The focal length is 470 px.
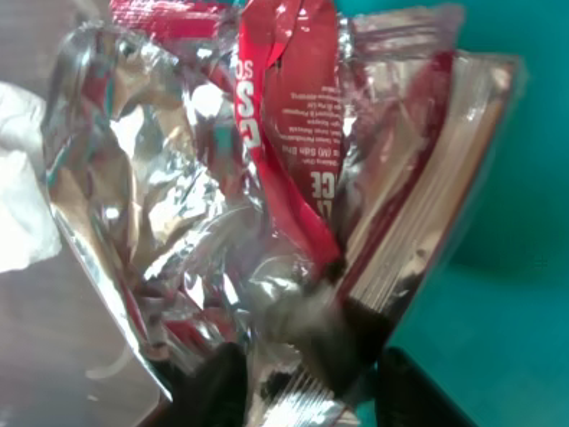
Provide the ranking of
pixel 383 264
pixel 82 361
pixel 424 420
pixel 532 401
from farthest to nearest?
pixel 82 361
pixel 532 401
pixel 383 264
pixel 424 420

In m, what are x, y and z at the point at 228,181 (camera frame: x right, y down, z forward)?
(-0.012, -0.007, 0.103)

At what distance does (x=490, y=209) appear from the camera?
0.110m

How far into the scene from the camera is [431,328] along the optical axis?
0.400 ft

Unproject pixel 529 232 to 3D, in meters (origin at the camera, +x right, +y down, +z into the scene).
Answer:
(0.058, 0.005, 0.107)

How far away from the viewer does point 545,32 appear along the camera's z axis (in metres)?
0.098

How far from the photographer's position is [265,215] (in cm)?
9.8

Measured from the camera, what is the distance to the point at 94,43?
4.36 inches

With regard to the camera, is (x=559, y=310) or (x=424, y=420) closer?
(x=424, y=420)

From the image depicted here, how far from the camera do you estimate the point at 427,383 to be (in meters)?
0.074

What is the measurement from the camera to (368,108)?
10.0 cm

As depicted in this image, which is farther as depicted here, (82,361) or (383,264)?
(82,361)

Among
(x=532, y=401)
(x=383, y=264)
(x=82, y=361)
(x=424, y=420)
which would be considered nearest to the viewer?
(x=424, y=420)

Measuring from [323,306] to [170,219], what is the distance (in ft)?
0.128

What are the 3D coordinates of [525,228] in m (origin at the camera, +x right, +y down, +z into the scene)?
(0.057, 0.004, 0.107)

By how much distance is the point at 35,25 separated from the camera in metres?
0.168

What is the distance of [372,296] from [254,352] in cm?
2.6

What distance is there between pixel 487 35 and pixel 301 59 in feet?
0.141

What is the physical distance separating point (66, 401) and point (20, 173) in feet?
0.328

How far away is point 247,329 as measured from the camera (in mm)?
94

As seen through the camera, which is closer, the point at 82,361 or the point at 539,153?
the point at 539,153

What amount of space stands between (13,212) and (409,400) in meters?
0.135

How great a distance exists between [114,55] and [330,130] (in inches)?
2.10
